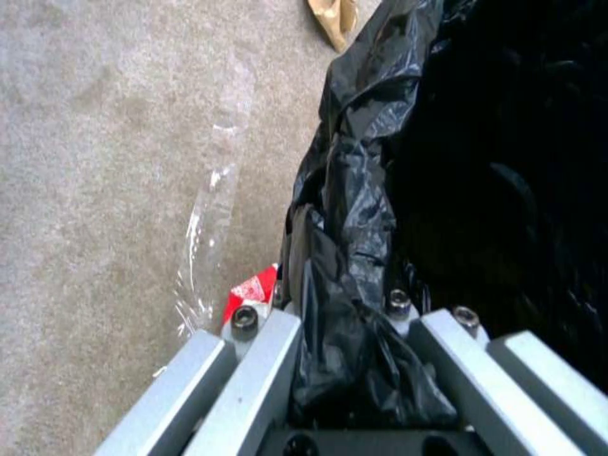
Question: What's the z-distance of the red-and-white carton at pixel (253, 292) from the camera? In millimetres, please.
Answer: 376mm from the camera.

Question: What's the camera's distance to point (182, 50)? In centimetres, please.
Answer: Point (182, 50) sits about 47cm away.

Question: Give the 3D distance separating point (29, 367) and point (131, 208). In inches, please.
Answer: ~6in

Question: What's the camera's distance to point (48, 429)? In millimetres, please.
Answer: Its depth is about 277mm.

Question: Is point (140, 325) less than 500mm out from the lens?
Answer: yes

